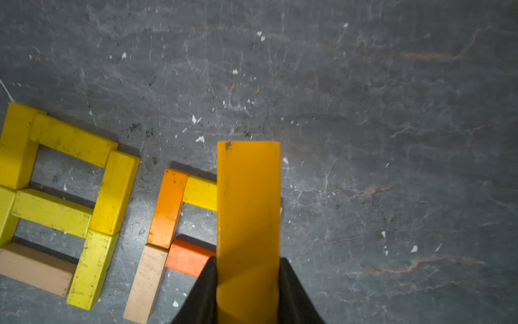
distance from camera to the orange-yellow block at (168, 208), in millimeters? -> Around 217 millimeters.
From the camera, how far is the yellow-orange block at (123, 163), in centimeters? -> Looks like 21.3 centimeters.
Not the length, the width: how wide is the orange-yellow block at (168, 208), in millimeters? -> Something like 28 millimeters.
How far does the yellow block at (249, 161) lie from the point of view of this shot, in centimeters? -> Maybe 7.6 centimeters.
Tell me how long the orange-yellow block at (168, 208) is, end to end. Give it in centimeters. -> Probably 8.8 centimeters.
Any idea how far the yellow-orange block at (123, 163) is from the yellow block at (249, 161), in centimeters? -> My estimate is 20.2 centimeters.
